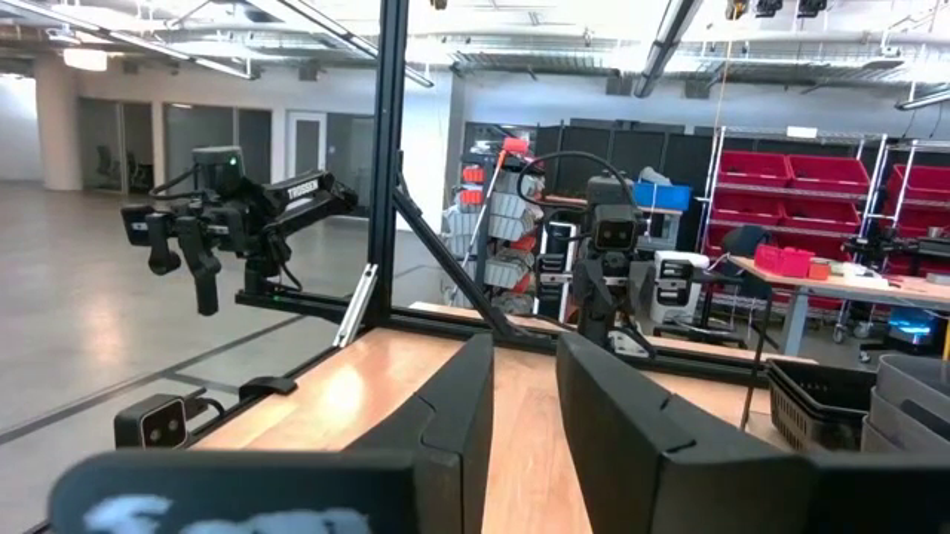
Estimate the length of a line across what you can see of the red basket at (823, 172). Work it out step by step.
Real size ≈ 53.4 cm
Edge pixels: (794, 172), (868, 176)
Size in the image = √((868 − 794)² + (176 − 172)²) = 74 px
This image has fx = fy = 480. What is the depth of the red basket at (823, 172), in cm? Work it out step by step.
Depth = focal length × real size / size in the image = 480 × 53.4 / 74 = 346.4 cm
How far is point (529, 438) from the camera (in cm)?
50.1
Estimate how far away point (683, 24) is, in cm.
363.8
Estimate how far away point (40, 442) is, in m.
1.716
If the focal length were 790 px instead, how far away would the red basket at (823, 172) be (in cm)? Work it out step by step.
Depth = focal length × real size / size in the image = 790 × 53.4 / 74 = 570.1 cm
